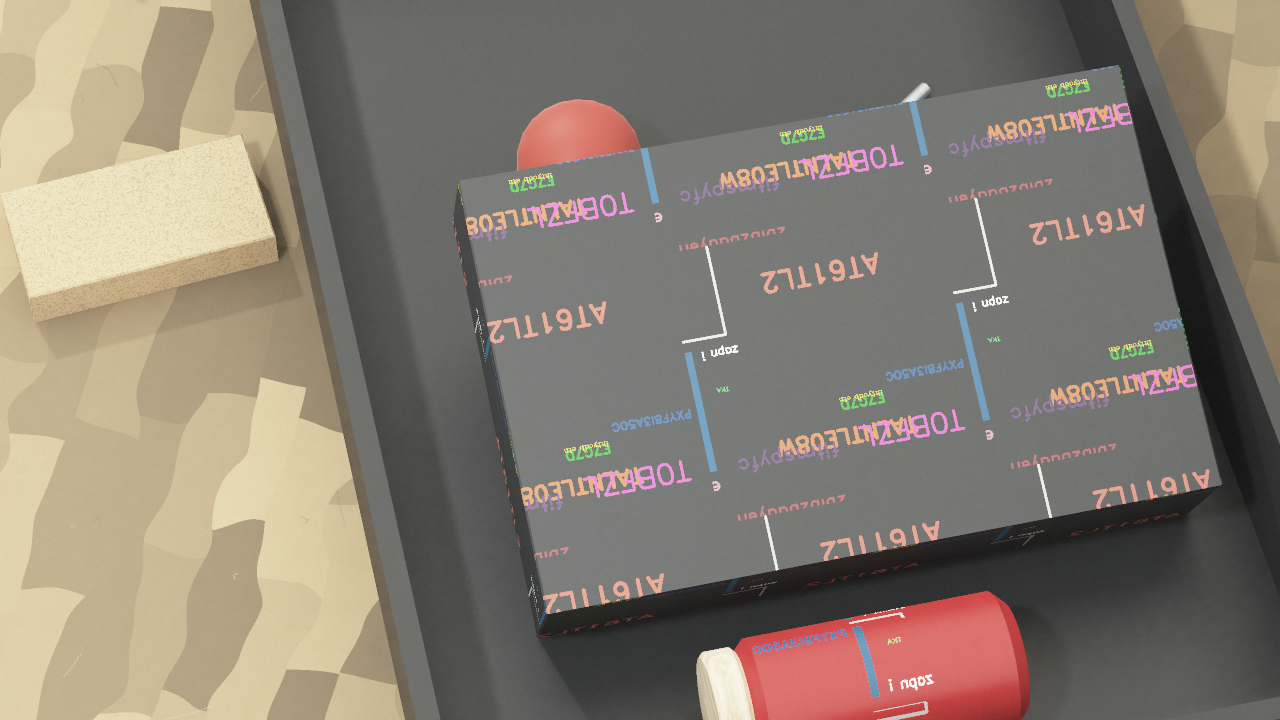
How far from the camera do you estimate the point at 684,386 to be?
1601mm

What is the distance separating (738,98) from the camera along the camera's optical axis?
1.799 meters

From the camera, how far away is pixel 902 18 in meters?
1.827

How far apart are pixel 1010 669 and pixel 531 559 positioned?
0.209 m

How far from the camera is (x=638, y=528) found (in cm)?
158.4

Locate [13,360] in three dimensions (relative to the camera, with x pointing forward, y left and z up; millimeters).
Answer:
(1714, 289, 0)

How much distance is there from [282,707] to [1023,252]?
380 mm

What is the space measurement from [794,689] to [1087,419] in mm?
181

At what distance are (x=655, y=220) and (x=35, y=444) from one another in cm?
30.7

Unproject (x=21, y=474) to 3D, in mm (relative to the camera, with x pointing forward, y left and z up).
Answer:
(1680, 280, -52)

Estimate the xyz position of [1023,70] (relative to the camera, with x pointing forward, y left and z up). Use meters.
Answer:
(1.810, -0.187, 0.141)

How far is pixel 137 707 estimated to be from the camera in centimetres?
161.6

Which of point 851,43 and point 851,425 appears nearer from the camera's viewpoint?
point 851,425

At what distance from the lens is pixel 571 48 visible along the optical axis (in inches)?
71.44

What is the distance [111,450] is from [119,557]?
5.7 centimetres

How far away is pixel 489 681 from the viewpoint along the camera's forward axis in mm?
1621

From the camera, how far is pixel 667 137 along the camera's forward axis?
1.785m

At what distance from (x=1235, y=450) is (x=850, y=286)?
0.200 meters

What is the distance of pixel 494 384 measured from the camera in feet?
5.302

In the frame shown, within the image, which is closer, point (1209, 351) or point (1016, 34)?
point (1209, 351)
